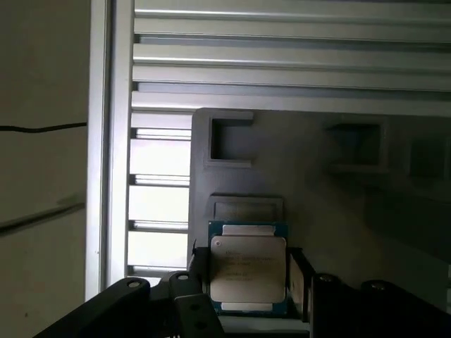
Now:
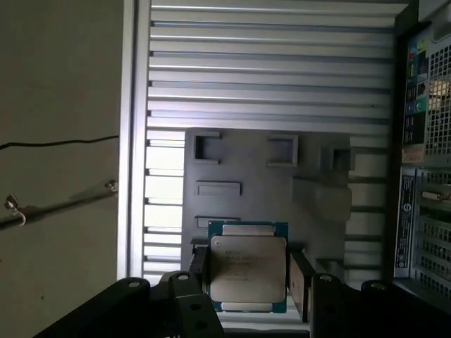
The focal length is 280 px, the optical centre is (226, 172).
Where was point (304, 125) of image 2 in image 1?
[381, 105]
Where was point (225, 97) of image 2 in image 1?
[255, 61]
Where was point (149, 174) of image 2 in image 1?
[134, 182]
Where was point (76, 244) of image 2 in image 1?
[64, 255]
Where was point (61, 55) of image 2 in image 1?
[46, 42]
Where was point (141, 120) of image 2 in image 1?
[122, 98]
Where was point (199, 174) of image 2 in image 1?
[217, 183]
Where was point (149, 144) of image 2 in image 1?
[134, 136]
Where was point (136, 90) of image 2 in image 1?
[115, 51]
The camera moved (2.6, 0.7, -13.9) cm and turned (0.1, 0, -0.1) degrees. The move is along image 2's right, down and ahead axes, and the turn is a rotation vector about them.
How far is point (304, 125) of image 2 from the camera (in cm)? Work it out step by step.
In image 1: (381, 105)
Lens distortion: small
Without the rotation = (381, 105) rotated by (-0.1, 0, 0.1) degrees = (381, 106)
Parallax in x = 381 − 304 = 77 px
Pixels from centre = 381 − 226 = 155 px
Depth = (focal length × move right − pixels from centre × move ahead) / parallax = (280 × 2.6 − 155 × (-13.9)) / 77 = (728 − (-2154.5)) / 77 = 2882.5 / 77 = 37.4 cm
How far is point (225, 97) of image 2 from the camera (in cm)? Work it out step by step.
In image 1: (255, 61)
Lens distortion: small
Without the rotation = (255, 61) rotated by (-0.1, 0, 0.1) degrees = (255, 62)
Parallax in y = 62 − 97 = -35 px
Pixels from centre = 62 − 172 = -110 px
Depth = (focal length × move down − pixels from centre × move ahead) / parallax = (280 × 0.7 − (-110) × (-13.9)) / (-35) = (196 − 1529) / (-35) = -1333 / (-35) = 38.1 cm
